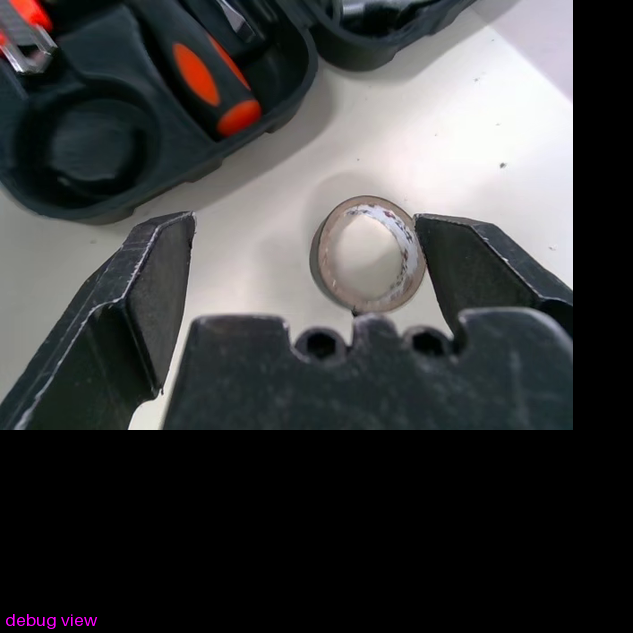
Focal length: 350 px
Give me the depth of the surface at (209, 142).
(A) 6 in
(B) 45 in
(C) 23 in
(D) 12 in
A
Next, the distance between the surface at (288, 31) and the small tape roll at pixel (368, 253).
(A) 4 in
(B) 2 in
A
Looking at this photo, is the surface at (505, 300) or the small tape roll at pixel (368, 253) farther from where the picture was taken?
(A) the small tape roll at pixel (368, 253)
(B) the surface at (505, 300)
A
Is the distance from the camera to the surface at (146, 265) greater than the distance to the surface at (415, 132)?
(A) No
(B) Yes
A
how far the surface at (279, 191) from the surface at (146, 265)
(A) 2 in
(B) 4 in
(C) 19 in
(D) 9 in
B
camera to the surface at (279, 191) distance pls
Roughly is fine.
6 in
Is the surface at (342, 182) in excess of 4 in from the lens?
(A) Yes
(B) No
A
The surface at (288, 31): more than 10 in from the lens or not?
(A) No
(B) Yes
A
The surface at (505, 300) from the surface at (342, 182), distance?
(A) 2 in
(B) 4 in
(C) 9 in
B
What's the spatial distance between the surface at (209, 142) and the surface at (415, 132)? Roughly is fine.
4 in
